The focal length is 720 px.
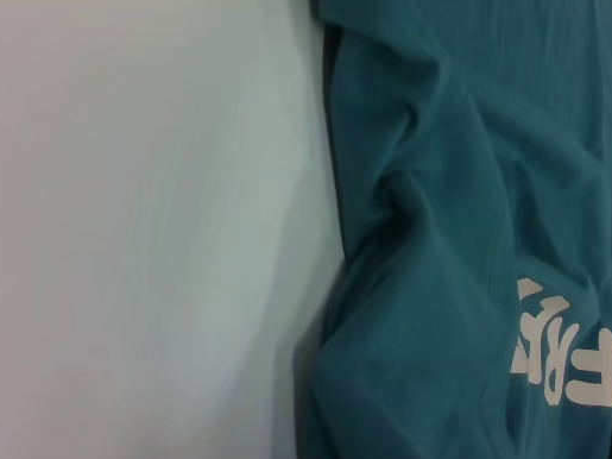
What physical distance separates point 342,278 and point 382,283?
1.7 cm

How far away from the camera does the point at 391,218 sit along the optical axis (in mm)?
243

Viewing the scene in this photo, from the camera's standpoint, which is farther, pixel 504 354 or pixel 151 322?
pixel 504 354

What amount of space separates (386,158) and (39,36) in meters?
0.116

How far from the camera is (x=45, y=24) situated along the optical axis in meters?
0.153

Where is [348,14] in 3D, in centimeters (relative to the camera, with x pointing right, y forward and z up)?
(1.3, 22.9, 6.7)

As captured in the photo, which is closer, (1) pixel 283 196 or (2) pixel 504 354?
(1) pixel 283 196

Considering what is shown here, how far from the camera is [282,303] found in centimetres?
21.0

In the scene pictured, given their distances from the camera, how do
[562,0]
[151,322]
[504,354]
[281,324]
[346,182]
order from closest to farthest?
1. [151,322]
2. [281,324]
3. [346,182]
4. [504,354]
5. [562,0]

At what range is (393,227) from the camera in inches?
9.52

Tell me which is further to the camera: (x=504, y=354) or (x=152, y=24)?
(x=504, y=354)

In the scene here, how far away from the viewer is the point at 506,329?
0.981 feet

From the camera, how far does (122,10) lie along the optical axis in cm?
17.1

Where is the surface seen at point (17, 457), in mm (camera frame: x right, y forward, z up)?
(-54, 138, -43)

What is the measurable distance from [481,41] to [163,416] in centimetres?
27.1

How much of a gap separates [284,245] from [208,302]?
1.47 inches

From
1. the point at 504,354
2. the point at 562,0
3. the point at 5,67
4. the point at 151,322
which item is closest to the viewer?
the point at 5,67

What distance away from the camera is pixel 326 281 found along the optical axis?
0.231 metres

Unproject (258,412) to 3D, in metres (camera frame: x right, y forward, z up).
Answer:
(-0.013, 0.197, -0.050)

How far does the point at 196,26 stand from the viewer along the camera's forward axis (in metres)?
0.191

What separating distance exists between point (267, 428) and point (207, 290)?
0.045 meters

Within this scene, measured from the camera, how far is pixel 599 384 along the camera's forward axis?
1.383 feet

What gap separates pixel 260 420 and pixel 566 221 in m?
0.315
